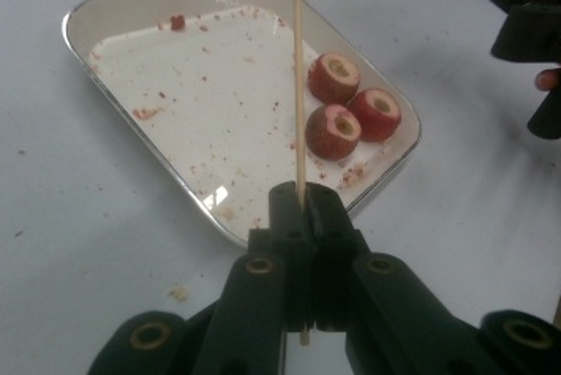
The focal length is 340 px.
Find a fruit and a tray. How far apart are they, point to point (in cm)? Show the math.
Fruit: at (332, 125), depth ≈ 16.9 cm
Tray: at (196, 83), depth ≈ 17.5 cm
Gap across the image ≈ 7.2 cm
Depth gap = 17.5 - 16.9 = 0.6 cm
Straight-line distance = sqrt(gap across the image^2 + depth gap^2) = sqrt(7.2^2 + 0.6^2) = 7.2 cm
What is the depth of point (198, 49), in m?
0.188
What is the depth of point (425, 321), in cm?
5.3
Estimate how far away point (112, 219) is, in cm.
13.0
